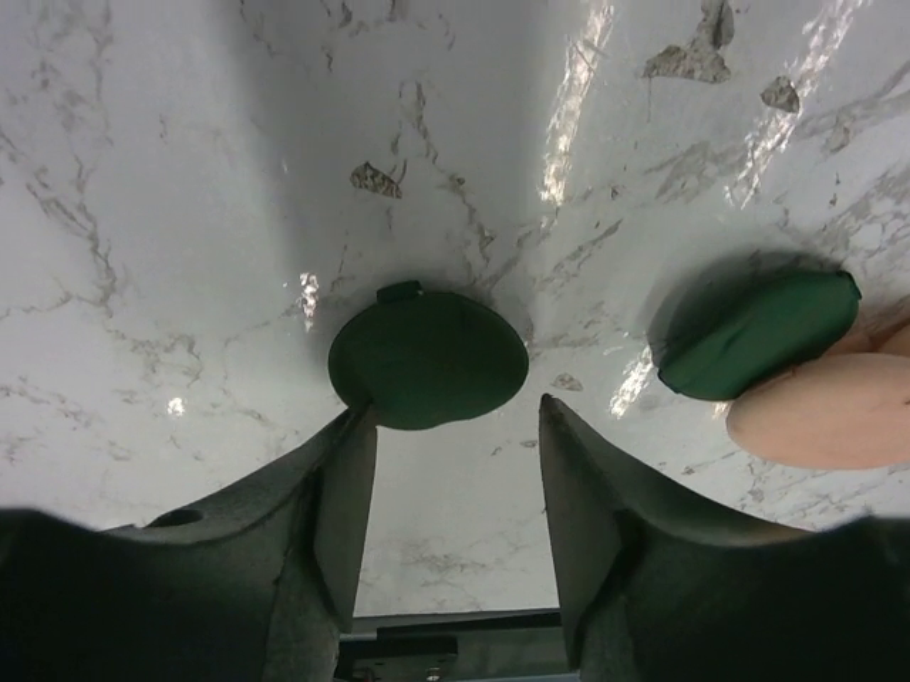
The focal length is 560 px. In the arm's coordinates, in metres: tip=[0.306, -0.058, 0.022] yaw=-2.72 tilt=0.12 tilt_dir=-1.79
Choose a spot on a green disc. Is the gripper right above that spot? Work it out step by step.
Green disc: at (434, 358)
Going straight down, the gripper lands at: (456, 401)
Error right in the image ≈ -0.005 m
Error up in the image ≈ 0.018 m
Image right, in the arm's axes = (cos(yaw), sin(yaw)) = (cos(-2.72), sin(-2.72)) = (-0.912, -0.409)
Image up, in the arm's axes = (-sin(yaw), cos(yaw)) = (0.409, -0.912)
Move = error right × image right + error up × image up = -0.005 × (-0.912, -0.409) + 0.018 × (0.409, -0.912) = (0.012, -0.014) m
Target = tip + move = (0.306, -0.058) + (0.012, -0.014) = (0.318, -0.072) m
Distance to move = √(0.012² + (-0.014)²) = 0.018 m
Lined up (within 0.02 m)? 0.018 < 0.02, so yes
